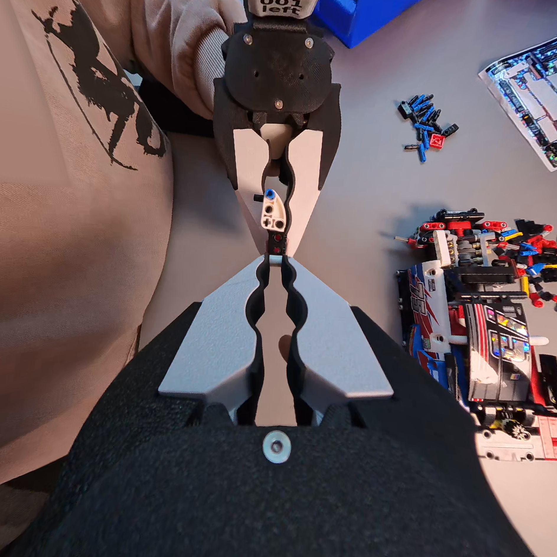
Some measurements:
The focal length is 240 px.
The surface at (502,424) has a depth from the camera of 8.0 inches.
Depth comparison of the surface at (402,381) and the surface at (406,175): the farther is the surface at (406,175).
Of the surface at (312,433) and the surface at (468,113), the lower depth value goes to the surface at (312,433).
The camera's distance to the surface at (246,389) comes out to 2.8 inches.
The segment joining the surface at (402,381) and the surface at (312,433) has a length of 1.2 inches.
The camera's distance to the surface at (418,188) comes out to 11.8 inches.
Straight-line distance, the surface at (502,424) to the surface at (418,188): 10.2 inches.
